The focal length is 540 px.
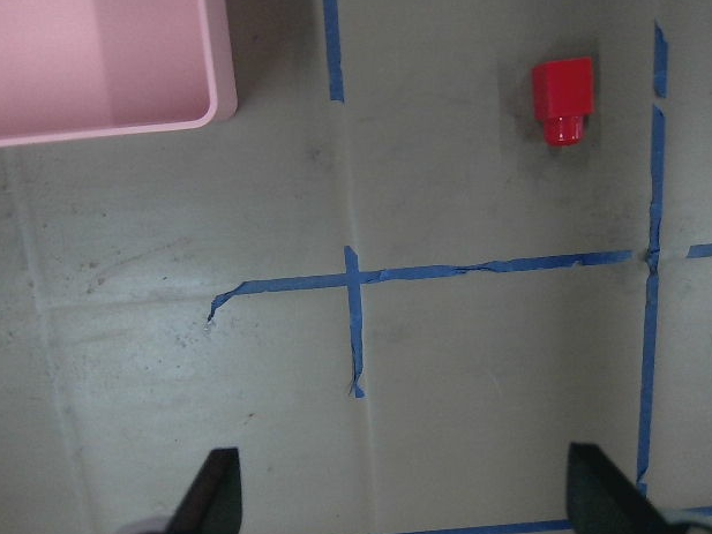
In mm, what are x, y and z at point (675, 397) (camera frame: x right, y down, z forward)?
(269, 110, 449)

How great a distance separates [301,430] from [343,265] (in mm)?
147

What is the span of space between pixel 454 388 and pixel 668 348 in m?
0.179

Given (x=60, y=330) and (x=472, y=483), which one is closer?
(x=60, y=330)

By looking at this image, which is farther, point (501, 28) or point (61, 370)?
point (61, 370)

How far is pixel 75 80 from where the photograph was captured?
1.272 ft

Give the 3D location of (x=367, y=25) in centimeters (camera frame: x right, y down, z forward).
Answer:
(0.8, -17.2, 38.3)

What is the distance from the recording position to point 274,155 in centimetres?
40.3

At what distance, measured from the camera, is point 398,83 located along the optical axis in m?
0.392

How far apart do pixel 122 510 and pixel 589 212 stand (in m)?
0.465

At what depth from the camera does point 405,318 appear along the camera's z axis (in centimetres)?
43.2

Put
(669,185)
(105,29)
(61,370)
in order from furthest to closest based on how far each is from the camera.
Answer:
1. (61,370)
2. (669,185)
3. (105,29)

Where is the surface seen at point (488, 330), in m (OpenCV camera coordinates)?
(0.108, 0.051, 0.435)

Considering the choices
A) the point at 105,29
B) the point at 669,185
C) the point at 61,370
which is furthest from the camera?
the point at 61,370

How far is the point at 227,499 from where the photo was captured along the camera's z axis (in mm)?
133

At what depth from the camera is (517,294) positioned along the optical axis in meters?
0.428

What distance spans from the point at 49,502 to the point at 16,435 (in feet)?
0.222

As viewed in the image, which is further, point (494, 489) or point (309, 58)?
point (494, 489)

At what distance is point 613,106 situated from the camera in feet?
1.298

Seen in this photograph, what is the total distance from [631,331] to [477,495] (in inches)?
7.56

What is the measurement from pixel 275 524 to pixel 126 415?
0.160 metres

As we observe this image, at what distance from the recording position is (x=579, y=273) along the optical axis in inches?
16.70

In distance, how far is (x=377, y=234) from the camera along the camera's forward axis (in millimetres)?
417
